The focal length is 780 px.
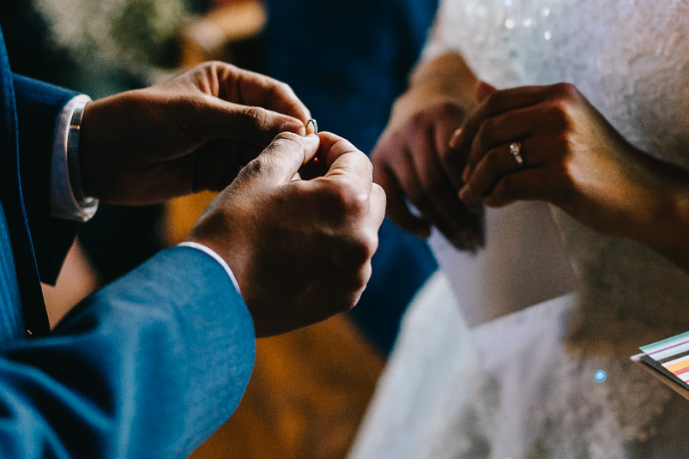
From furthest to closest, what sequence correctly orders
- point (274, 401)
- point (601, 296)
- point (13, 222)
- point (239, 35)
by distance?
point (274, 401), point (239, 35), point (601, 296), point (13, 222)

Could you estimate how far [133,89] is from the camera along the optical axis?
685 mm

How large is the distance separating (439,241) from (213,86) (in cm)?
25

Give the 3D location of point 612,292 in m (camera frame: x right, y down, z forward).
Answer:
(0.27, 0.06, 0.79)

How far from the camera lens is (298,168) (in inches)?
19.9

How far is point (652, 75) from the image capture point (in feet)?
2.37

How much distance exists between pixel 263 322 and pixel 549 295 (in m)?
0.33

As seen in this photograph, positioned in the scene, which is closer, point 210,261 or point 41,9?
point 210,261

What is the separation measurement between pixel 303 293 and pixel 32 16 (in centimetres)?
52

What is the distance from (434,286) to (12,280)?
2.02ft

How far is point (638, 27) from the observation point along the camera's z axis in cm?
71

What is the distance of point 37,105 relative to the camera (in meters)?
0.66

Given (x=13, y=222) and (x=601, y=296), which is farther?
(x=601, y=296)

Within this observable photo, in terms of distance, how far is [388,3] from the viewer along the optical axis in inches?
53.7

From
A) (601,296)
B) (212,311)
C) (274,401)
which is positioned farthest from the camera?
(274,401)

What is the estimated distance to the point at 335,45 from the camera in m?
1.27

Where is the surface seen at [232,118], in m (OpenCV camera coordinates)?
(-0.08, -0.08, 0.60)

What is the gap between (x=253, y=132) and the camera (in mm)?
579

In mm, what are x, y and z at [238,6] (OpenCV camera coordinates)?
(-222, -468, 1627)

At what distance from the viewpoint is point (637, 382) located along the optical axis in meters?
0.72

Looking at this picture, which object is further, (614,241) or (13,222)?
(614,241)

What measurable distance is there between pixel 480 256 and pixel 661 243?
0.17 metres

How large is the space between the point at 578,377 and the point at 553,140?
0.28 meters
